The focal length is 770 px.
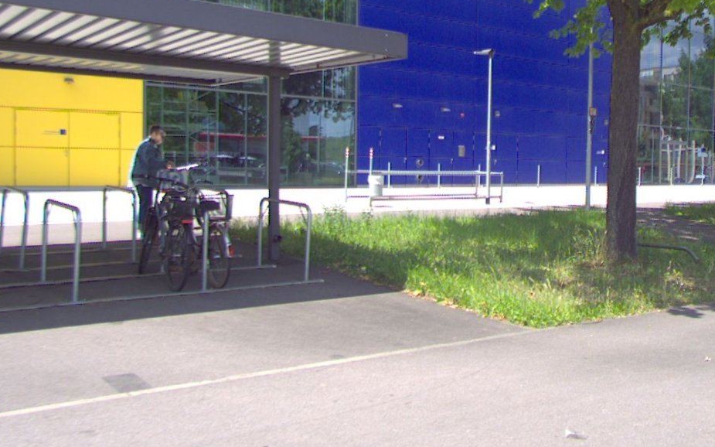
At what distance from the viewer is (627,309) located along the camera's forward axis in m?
7.67

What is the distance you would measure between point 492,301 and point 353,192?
17323 mm

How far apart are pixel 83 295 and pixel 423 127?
873 inches

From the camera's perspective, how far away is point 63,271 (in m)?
9.04

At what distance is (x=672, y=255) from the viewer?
39.8 ft

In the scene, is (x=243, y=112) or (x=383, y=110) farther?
(x=243, y=112)

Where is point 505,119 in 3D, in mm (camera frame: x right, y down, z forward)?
(6165, -4148, 31290)

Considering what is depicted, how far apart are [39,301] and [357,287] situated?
3.08 metres

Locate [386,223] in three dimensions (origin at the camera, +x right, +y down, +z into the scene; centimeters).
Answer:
(55, 0, 1381)

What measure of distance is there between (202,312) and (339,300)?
54.0 inches

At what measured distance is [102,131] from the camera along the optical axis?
74.3 ft

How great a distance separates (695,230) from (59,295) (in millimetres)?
12885

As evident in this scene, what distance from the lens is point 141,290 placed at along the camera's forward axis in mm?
8091

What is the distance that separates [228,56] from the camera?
9.17 m

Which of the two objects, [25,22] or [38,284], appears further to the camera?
[38,284]

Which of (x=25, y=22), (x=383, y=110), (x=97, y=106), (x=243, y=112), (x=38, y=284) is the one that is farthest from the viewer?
(x=243, y=112)

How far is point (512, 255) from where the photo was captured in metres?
11.4

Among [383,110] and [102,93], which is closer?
[102,93]

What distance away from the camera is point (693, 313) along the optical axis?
25.0 feet

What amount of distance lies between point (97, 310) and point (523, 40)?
27.5 metres

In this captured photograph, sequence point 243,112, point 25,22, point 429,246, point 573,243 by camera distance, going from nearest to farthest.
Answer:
point 25,22
point 429,246
point 573,243
point 243,112

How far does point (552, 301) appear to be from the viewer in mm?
7427

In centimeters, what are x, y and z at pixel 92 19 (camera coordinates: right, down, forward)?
(-232, -174, 707)
